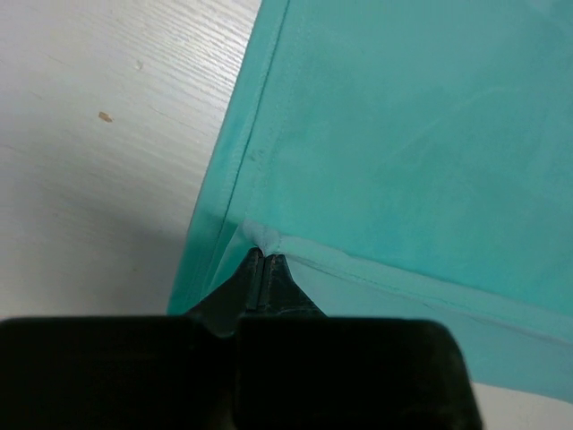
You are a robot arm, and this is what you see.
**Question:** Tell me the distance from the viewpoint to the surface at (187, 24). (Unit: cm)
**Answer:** 16.7 centimetres

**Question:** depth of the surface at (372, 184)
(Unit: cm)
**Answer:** 21.0 centimetres

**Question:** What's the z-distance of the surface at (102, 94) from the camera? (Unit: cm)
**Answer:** 16.5 centimetres

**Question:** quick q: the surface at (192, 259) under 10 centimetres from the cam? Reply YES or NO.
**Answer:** NO

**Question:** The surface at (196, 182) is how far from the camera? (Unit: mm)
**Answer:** 186 millimetres

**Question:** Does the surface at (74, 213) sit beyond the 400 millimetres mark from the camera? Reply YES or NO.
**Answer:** NO

